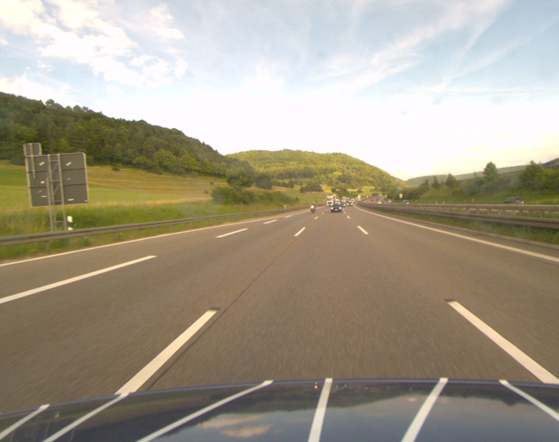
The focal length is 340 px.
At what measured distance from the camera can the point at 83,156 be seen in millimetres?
18181

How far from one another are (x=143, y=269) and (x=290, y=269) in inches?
163

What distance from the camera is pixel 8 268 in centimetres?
1131

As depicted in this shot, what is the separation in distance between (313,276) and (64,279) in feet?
19.6

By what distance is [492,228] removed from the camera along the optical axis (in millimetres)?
13976

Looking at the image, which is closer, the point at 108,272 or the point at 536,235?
the point at 108,272

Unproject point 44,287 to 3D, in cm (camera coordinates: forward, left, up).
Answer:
(829, 496, -142)

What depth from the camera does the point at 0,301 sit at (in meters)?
7.22

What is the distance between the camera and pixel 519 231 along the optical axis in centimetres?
1184

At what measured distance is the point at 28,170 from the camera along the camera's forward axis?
1891cm

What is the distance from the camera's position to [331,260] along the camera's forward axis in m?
9.97

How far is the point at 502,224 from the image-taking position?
12.7 metres

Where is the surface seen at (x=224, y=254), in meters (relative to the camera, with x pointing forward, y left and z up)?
(12.19, 1.76, -1.13)

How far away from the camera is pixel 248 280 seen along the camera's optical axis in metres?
7.83

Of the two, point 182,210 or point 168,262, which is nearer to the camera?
point 168,262

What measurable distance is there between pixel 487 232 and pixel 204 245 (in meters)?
12.2

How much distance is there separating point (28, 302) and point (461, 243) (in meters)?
12.5

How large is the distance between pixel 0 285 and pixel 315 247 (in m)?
8.59

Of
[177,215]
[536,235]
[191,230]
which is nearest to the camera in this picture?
[536,235]

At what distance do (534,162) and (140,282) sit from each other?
80499 millimetres

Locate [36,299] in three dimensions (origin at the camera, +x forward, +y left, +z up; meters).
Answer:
(7.23, 4.47, -1.46)

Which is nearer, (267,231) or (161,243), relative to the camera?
(161,243)

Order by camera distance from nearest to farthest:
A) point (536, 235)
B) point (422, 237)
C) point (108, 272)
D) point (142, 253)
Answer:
point (108, 272), point (536, 235), point (142, 253), point (422, 237)
